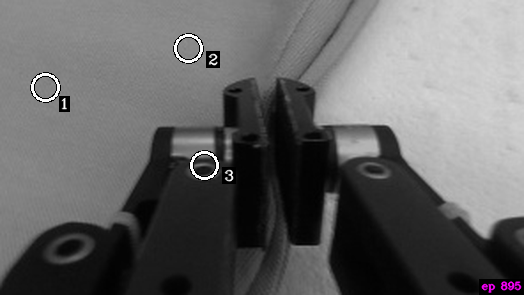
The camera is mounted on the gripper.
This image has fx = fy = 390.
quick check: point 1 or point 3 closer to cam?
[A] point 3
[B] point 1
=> [A]
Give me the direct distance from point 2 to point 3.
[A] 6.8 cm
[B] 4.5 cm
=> [A]
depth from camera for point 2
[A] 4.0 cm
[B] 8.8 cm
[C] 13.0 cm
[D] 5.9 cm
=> [C]
